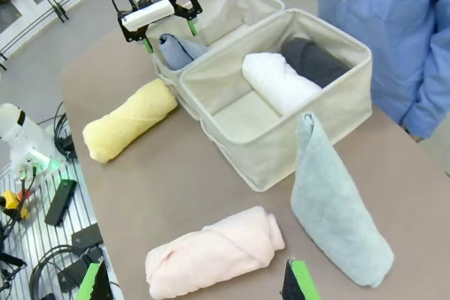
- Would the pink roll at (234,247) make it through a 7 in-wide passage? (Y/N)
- Y
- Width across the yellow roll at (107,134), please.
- 3.0 in
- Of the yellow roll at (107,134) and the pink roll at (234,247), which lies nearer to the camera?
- the pink roll
